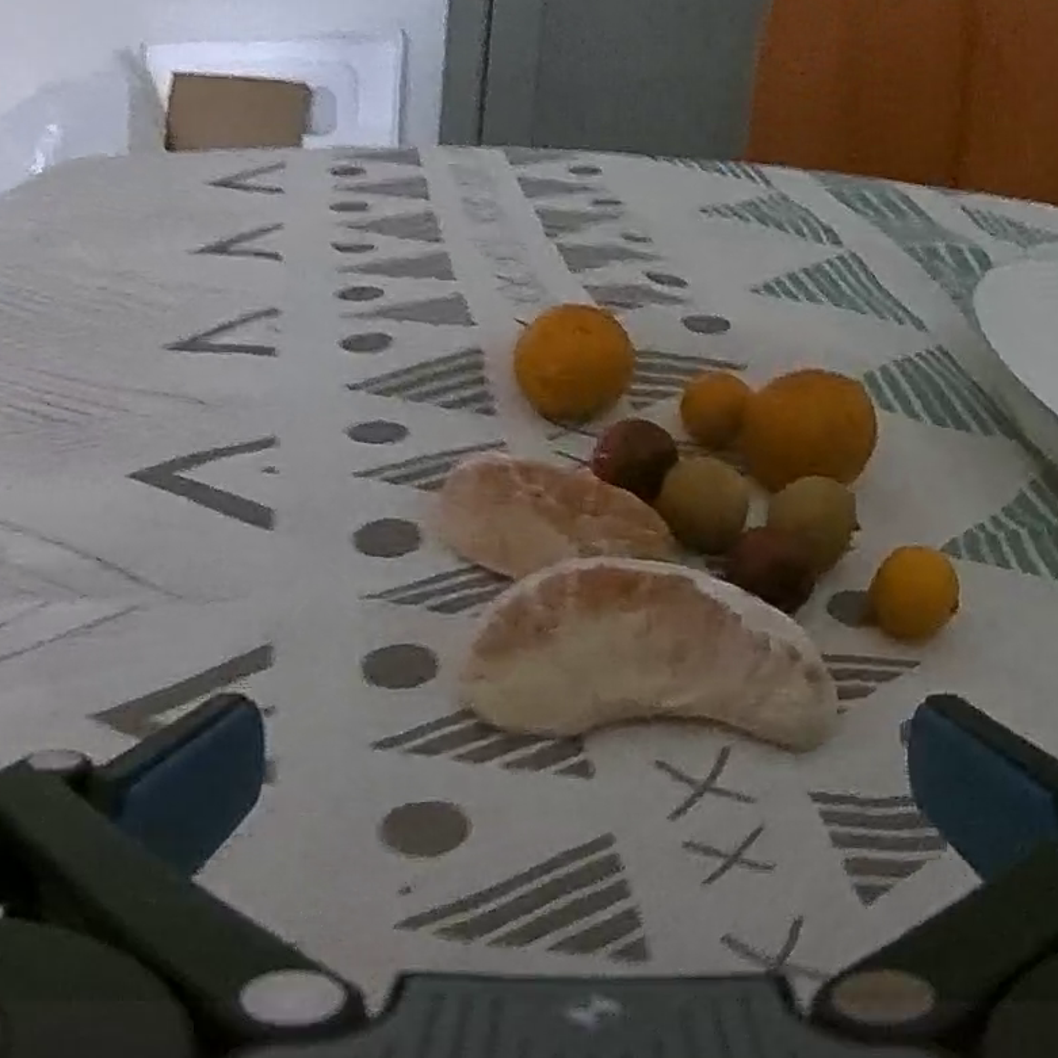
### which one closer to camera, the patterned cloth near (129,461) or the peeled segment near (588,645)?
In this photo, of the patterned cloth near (129,461) and the peeled segment near (588,645), the one closer to the camera is the peeled segment.

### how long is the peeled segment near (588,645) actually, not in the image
The span of the peeled segment near (588,645) along its longest direction is 8.1 centimetres.

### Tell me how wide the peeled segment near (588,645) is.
The peeled segment near (588,645) measures 3.6 centimetres across.

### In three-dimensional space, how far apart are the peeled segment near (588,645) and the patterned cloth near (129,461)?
Between the peeled segment near (588,645) and the patterned cloth near (129,461), the distance is 15.0 centimetres.

